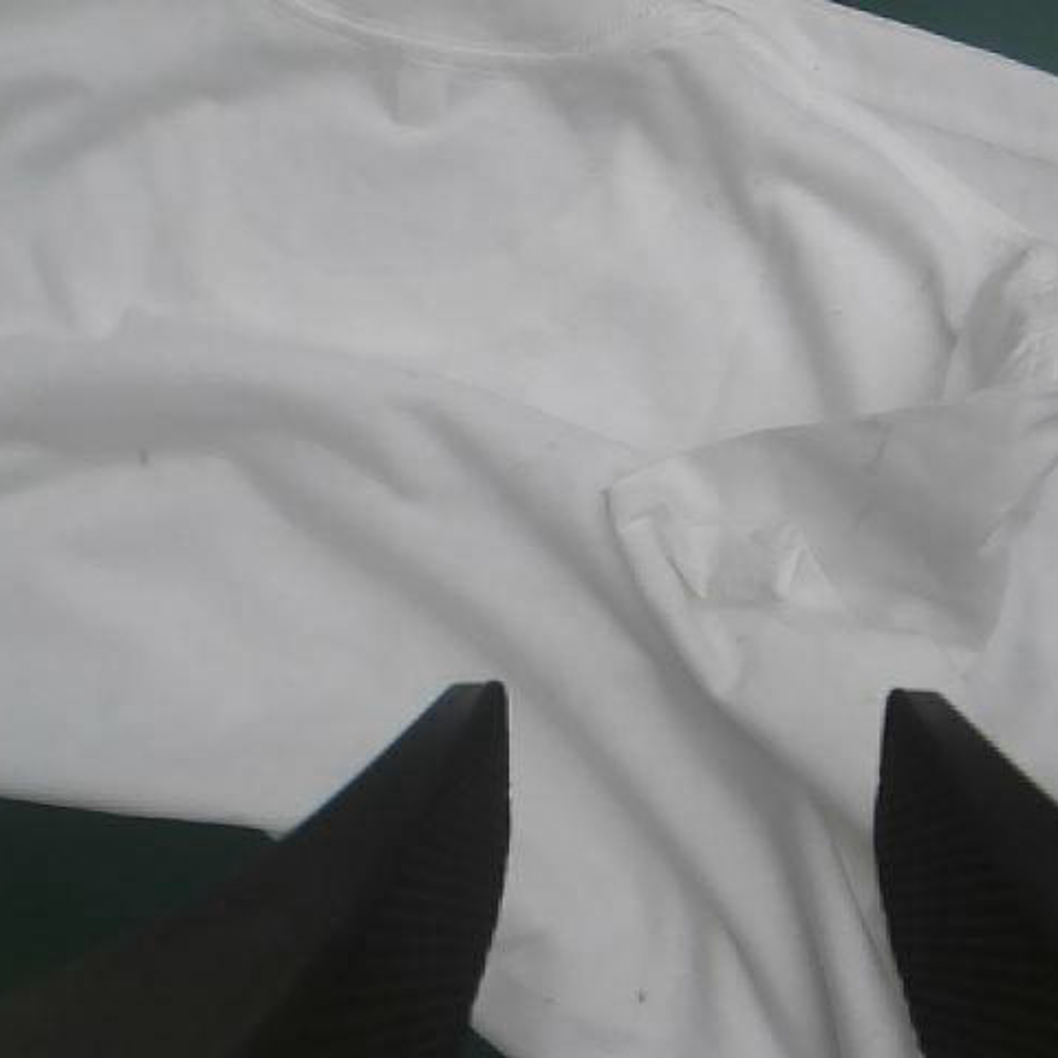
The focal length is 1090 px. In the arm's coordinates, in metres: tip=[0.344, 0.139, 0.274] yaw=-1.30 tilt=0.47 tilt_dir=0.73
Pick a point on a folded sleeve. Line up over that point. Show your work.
Folded sleeve: pixel (904, 508)
Where the gripper would land: (825, 634)
Error right in the picture: about 0.021 m
Error up in the picture: about 0.036 m
Picture right, in the arm's axes = (cos(yaw), sin(yaw)) = (cos(-1.30), sin(-1.30)) = (0.267, -0.964)
Picture up, in the arm's axes = (-sin(yaw), cos(yaw)) = (0.964, 0.267)
Move = error right * picture right + error up * picture up = 0.021 * (0.267, -0.964) + 0.036 * (0.964, 0.267) = (0.040, -0.011) m
Goal = tip + move = (0.344, 0.139) + (0.040, -0.011) = (0.384, 0.128) m
Distance to move = sqrt(0.040^2 + (-0.011)^2) = 0.041 m
Lined up before the move (within 0.02 m)? 0.041 >= 0.02, so no
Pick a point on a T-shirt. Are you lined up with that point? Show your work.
T-shirt: pixel (532, 331)
Where the gripper would land: (825, 634)
Error right in the picture: about -0.086 m
Error up in the picture: about 0.085 m
Picture right, in the arm's axes = (cos(yaw), sin(yaw)) = (cos(-1.30), sin(-1.30)) = (0.267, -0.964)
Picture up, in the arm's axes = (-sin(yaw), cos(yaw)) = (0.964, 0.267)
Move = error right * picture right + error up * picture up = -0.086 * (0.267, -0.964) + 0.085 * (0.964, 0.267) = (0.059, 0.106) m
Goal = tip + move = (0.344, 0.139) + (0.059, 0.106) = (0.403, 0.245) m
Distance to move = sqrt(0.059^2 + 0.106^2) = 0.121 m
Lined up (within 0.02 m)? 0.121 >= 0.02, so no
